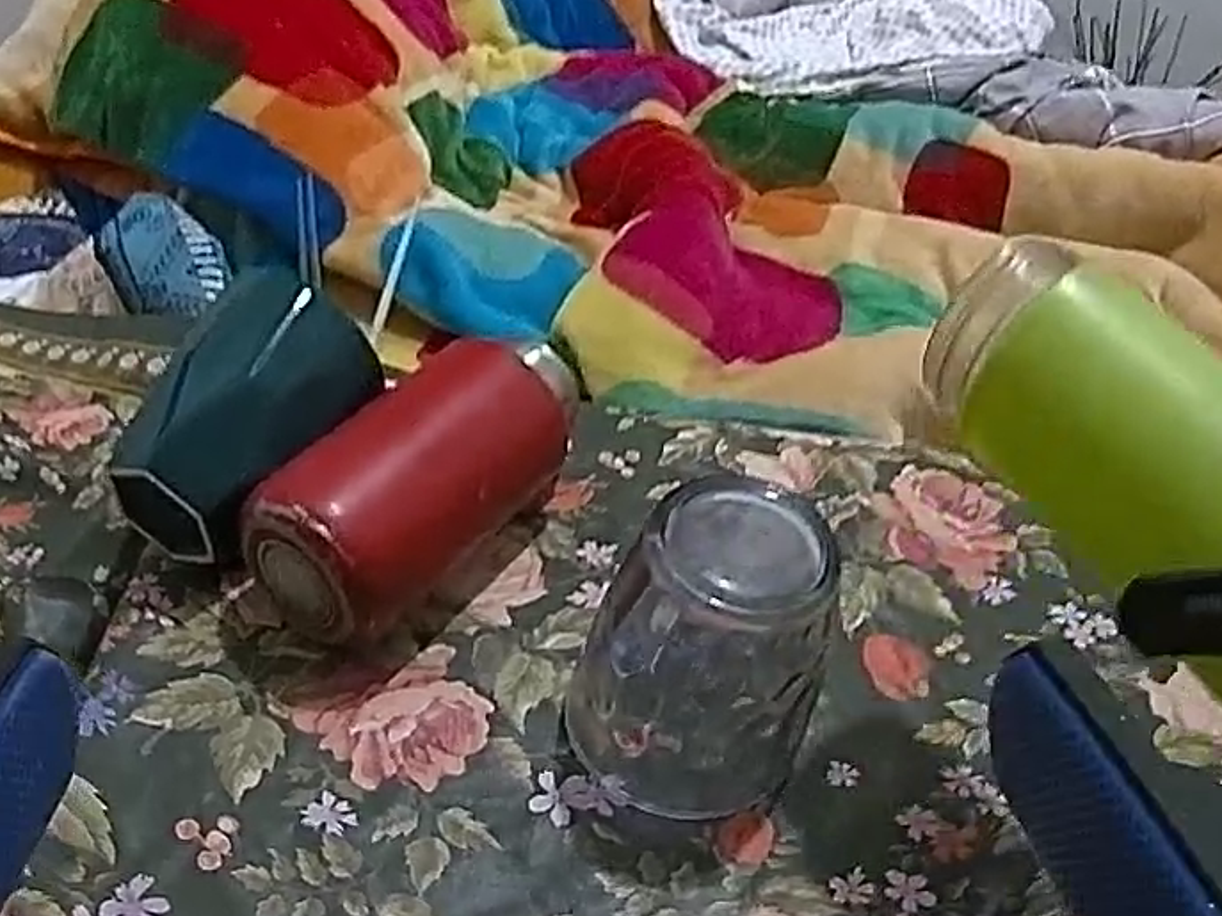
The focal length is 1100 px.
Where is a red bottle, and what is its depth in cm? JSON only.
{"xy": [456, 449], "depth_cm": 34.4}
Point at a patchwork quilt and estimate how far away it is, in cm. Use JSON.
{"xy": [456, 104], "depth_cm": 85.9}
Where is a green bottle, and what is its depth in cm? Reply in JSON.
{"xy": [1157, 456], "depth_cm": 21.6}
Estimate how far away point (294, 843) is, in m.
0.28
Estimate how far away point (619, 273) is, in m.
0.65
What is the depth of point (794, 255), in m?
0.74
